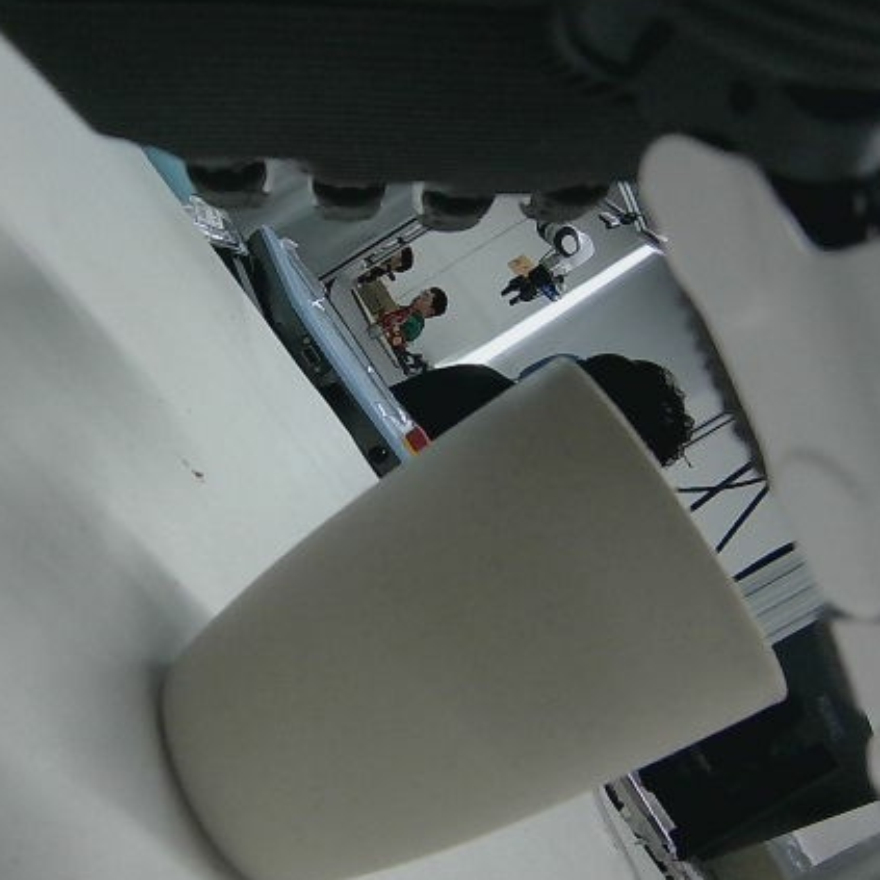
the cup depth estimate (meters) = 0.16
the cup grasp width (meters) = 0.06
